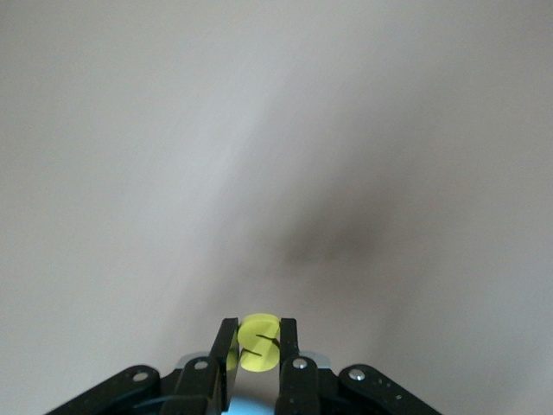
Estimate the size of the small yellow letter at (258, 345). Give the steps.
Physical size ≈ 2.6 cm
Endpoints: (258, 314), (258, 372)
Apparent size = 372 - 314 = 58 px
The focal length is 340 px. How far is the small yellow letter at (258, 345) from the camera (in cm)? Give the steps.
Depth = focal length · physical size / apparent size = 340 · 2.6 / 58 = 15.2 cm
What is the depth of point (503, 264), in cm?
25.6
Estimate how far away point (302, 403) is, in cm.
8.9
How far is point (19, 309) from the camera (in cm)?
25.4
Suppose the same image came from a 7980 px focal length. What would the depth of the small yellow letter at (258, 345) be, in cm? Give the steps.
Depth = focal length · physical size / apparent size = 7980 · 2.6 / 58 = 357.7 cm
